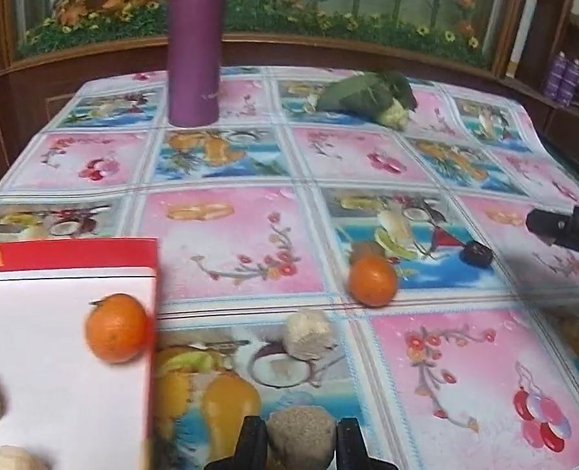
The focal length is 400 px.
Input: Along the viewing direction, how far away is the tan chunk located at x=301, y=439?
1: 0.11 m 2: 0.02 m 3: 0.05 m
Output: 1
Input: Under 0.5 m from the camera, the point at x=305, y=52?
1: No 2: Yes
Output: 1
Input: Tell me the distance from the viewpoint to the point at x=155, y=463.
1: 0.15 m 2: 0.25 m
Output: 1
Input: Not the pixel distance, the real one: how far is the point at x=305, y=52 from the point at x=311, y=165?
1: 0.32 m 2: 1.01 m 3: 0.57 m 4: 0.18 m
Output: 2
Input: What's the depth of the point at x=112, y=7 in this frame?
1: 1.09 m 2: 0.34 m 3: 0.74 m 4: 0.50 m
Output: 1
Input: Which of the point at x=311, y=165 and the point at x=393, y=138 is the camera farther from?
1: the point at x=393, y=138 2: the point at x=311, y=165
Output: 1
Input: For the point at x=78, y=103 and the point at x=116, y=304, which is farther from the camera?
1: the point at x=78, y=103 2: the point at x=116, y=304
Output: 1
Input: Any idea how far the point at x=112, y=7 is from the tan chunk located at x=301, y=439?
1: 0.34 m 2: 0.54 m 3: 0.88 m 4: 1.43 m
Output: 4
